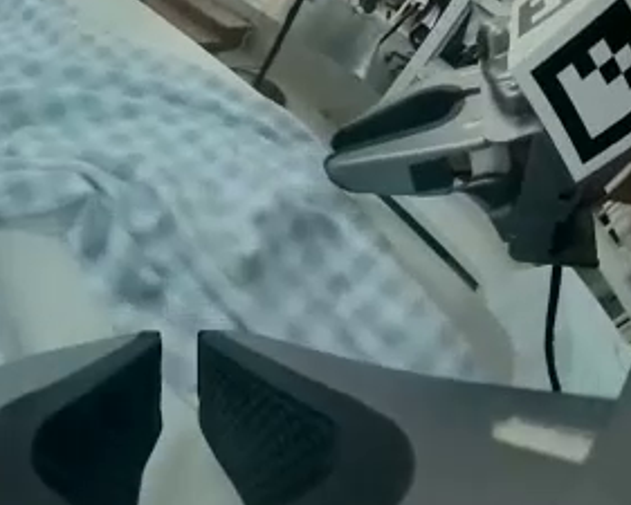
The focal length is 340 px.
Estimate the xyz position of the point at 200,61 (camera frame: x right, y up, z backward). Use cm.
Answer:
(-10.1, 18.6, -28.4)

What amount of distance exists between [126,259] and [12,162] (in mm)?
76

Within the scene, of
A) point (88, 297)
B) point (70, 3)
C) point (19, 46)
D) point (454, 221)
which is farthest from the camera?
point (454, 221)

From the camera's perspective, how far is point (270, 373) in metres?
0.092

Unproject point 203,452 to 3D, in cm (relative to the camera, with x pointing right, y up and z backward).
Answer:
(-3.5, -7.6, -12.0)

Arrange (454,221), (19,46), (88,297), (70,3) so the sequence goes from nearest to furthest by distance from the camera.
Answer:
(88,297), (19,46), (70,3), (454,221)

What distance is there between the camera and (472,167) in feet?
0.626

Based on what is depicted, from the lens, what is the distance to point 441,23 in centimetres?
117.7

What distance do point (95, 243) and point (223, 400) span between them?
0.083m

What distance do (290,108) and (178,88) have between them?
1.912 meters

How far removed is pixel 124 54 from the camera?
198mm

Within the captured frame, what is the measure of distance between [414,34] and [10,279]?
9.295 ft

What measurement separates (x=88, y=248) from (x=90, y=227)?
0.40 inches

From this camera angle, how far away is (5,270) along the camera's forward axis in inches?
3.77

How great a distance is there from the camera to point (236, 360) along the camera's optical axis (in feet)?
0.311

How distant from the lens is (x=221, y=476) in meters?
0.120

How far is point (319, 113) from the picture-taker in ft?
6.925

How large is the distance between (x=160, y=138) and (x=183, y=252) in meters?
0.081

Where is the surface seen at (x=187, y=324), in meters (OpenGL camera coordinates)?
(-0.050, -0.031, -0.136)

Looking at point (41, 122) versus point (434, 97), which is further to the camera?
point (434, 97)

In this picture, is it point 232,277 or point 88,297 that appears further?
point 232,277

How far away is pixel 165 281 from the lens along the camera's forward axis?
13.7 centimetres

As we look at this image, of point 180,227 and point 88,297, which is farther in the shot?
point 180,227
